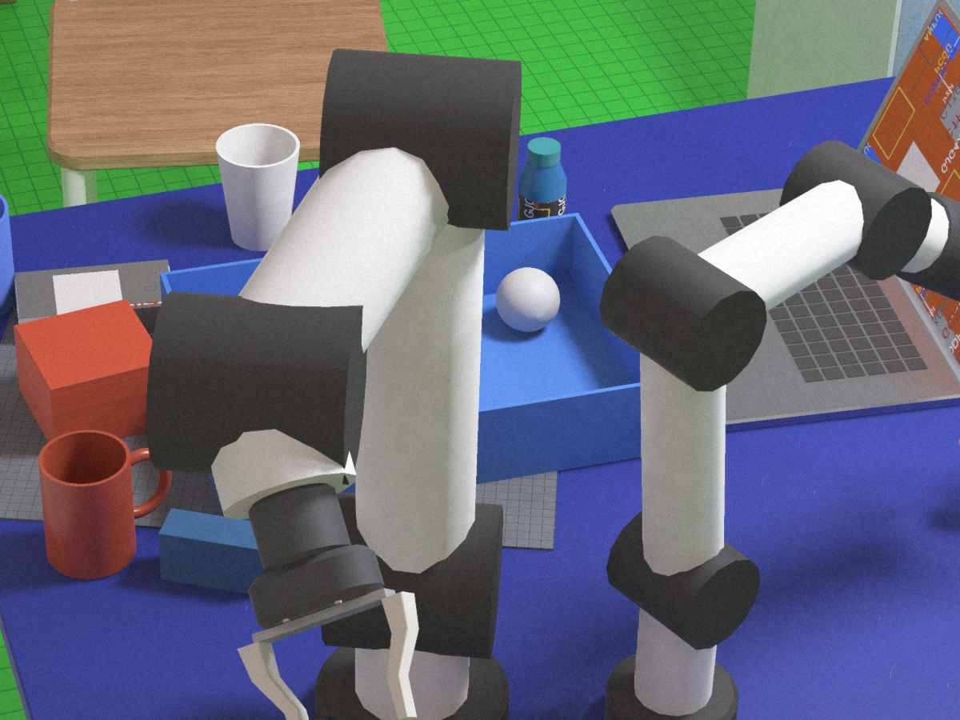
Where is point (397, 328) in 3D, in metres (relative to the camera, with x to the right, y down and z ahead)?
(-0.054, -0.021, 1.740)

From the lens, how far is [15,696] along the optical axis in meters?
3.16

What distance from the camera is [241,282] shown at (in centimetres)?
233.6

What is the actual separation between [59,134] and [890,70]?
1.06 metres

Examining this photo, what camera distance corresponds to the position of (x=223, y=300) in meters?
1.61

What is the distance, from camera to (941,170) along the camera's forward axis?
241.5 cm

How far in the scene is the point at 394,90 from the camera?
5.456 ft

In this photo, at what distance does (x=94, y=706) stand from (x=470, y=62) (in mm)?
607

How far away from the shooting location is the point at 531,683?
2019mm

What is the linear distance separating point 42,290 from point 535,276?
43.5 cm

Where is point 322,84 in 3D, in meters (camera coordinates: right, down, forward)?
(-0.202, -0.352, 3.421)

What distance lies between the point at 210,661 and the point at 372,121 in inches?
21.52

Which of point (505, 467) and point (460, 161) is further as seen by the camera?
point (505, 467)

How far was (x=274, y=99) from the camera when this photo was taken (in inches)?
133.37

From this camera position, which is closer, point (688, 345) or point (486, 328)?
point (688, 345)

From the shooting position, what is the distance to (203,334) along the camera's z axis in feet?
5.19

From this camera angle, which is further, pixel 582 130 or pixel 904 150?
pixel 582 130
